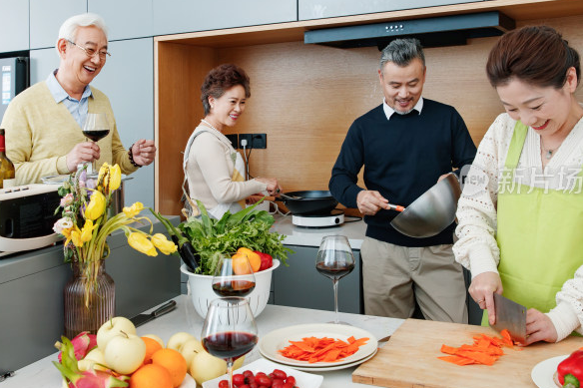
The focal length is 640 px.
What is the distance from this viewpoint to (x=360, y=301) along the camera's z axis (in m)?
2.64

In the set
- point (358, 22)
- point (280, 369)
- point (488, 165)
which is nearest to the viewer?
point (280, 369)

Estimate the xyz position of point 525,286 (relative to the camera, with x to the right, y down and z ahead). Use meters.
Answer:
(0.57, 0.22, 1.56)

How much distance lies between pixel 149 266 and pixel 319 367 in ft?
2.21

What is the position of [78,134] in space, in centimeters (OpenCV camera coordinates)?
(-76, -21, 225)

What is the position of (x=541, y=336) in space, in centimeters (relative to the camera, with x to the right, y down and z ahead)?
(51, 29, 131)

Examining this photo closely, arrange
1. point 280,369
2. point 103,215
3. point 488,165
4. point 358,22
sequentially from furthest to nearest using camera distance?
point 358,22
point 488,165
point 103,215
point 280,369

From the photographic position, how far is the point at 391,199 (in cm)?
242

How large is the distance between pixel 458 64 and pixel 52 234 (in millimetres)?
2173

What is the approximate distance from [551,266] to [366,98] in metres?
1.85

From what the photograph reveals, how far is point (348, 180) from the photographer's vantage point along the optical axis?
250 cm

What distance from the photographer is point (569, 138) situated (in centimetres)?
148

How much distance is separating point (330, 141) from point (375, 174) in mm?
901

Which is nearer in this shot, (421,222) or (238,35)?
(421,222)

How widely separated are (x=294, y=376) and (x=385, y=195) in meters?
1.36

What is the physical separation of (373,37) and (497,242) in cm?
138

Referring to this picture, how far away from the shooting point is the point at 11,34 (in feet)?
11.6

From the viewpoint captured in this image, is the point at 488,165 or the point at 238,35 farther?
the point at 238,35

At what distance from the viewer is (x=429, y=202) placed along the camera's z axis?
81.1 inches

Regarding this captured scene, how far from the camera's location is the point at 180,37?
312cm

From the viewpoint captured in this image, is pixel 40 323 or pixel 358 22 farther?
pixel 358 22

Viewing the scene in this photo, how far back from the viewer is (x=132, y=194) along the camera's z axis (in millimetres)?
3293

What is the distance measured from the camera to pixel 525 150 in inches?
61.2
